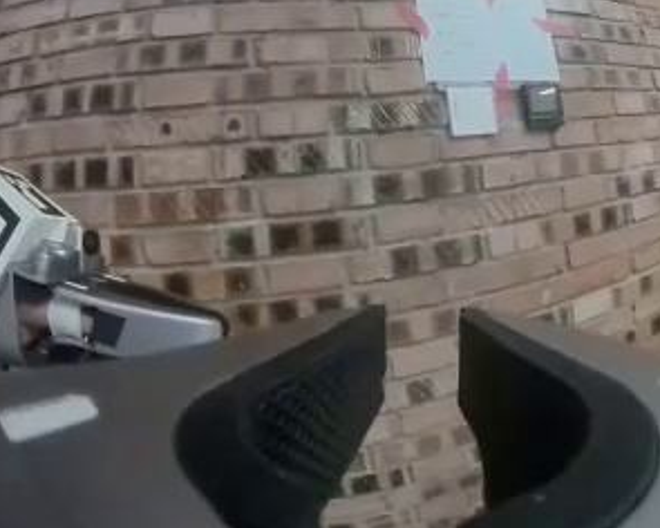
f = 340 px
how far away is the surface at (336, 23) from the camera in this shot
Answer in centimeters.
about 47.1 cm

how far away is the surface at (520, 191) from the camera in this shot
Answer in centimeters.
about 53.4 cm

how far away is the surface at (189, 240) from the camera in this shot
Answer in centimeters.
about 54.8 cm

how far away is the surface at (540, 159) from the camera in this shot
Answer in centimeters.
about 52.1 cm

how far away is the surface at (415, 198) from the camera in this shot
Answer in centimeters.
about 53.4 cm

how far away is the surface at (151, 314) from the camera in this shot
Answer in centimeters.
about 20.6 cm

